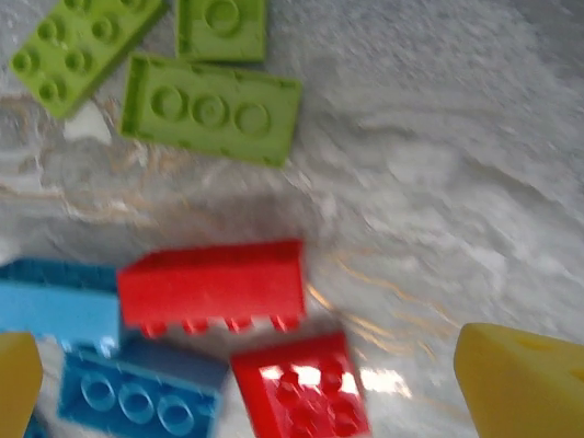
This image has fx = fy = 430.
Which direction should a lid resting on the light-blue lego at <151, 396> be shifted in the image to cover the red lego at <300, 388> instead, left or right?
Right
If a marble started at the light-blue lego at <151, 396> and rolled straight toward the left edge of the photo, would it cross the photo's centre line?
No
